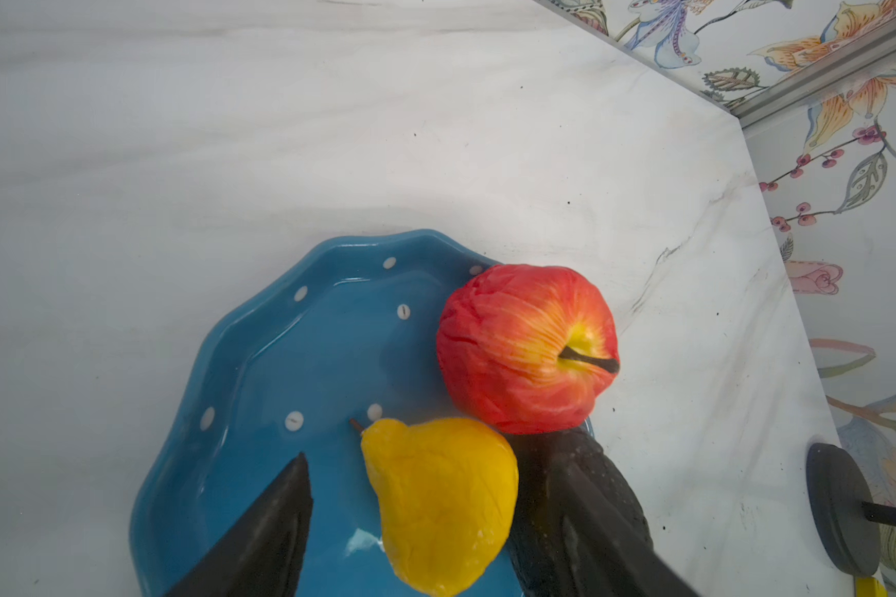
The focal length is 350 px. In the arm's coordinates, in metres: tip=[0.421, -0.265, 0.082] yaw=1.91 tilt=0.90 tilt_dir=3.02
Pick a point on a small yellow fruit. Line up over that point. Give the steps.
Small yellow fruit: pixel (439, 503)
Where the gripper would land: (396, 462)
Offset right in the image ≈ 0.009 m
Offset up in the image ≈ -0.010 m
Image right, in the arm's axes = (cos(yaw), sin(yaw)) = (cos(1.91), sin(1.91)) = (-0.333, 0.943)
Image up, in the arm's axes = (-sin(yaw), cos(yaw)) = (-0.943, -0.333)
Move = offset right × image right + offset up × image up = 0.009 × (-0.333, 0.943) + (-0.010) × (-0.943, -0.333) = (0.006, 0.012) m
New position = tip + move = (0.421, -0.265) + (0.006, 0.012) = (0.427, -0.253) m
Length of the move = √(0.006² + 0.012²) = 0.013 m
Lined up before the move (within 0.02 m)? 0.013 < 0.02, so yes
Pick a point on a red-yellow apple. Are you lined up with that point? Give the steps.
Red-yellow apple: pixel (520, 348)
Where the gripper would land: (396, 462)
Offset right in the image ≈ 0.032 m
Offset up in the image ≈ 0.033 m
Image right, in the arm's axes = (cos(yaw), sin(yaw)) = (cos(1.91), sin(1.91)) = (-0.333, 0.943)
Image up, in the arm's axes = (-sin(yaw), cos(yaw)) = (-0.943, -0.333)
Move = offset right × image right + offset up × image up = 0.032 × (-0.333, 0.943) + 0.033 × (-0.943, -0.333) = (-0.042, 0.019) m
New position = tip + move = (0.421, -0.265) + (-0.042, 0.019) = (0.379, -0.246) m
Length of the move = √((-0.042)² + 0.019²) = 0.046 m
Lined up (within 0.02 m)? 0.046 ≥ 0.02, so no
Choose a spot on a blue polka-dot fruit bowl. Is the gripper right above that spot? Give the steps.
Blue polka-dot fruit bowl: pixel (262, 364)
Where the gripper would land: (396, 462)
Offset right in the image ≈ -0.042 m
Offset up in the image ≈ 0.031 m
Image right, in the arm's axes = (cos(yaw), sin(yaw)) = (cos(1.91), sin(1.91)) = (-0.333, 0.943)
Image up, in the arm's axes = (-sin(yaw), cos(yaw)) = (-0.943, -0.333)
Move = offset right × image right + offset up × image up = -0.042 × (-0.333, 0.943) + 0.031 × (-0.943, -0.333) = (-0.015, -0.050) m
New position = tip + move = (0.421, -0.265) + (-0.015, -0.050) = (0.406, -0.315) m
Length of the move = √((-0.015)² + (-0.050)²) = 0.052 m
Lined up (within 0.02 m)? 0.052 ≥ 0.02, so no
